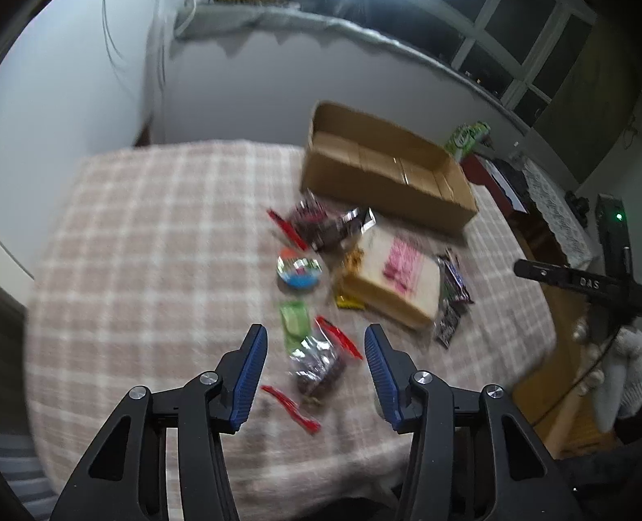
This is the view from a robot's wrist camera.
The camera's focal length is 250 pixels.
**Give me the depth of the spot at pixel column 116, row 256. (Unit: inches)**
7.5 in.

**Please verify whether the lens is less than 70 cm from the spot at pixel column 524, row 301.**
Yes.

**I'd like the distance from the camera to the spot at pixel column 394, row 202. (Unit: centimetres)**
30.4 cm.

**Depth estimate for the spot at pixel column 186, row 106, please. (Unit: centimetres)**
55.8 cm.

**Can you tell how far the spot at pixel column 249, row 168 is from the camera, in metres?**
0.301 m.

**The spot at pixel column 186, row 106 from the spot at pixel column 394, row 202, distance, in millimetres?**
672 mm.

